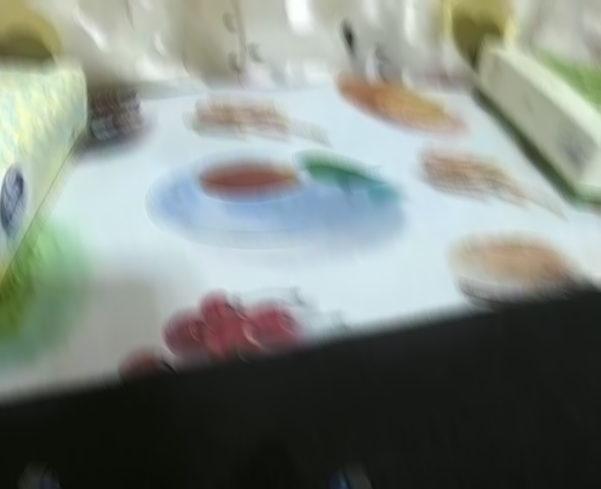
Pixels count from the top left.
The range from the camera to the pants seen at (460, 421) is 17cm.
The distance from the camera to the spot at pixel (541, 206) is 29cm.
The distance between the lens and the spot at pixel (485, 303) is 22cm.
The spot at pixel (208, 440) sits 16cm from the camera.
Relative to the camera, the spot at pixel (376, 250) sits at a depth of 24cm.
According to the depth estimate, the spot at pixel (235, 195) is 26cm from the camera.
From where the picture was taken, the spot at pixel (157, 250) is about 22cm away.
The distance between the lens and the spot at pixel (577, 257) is 26cm.
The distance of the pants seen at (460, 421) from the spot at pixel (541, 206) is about 17cm.
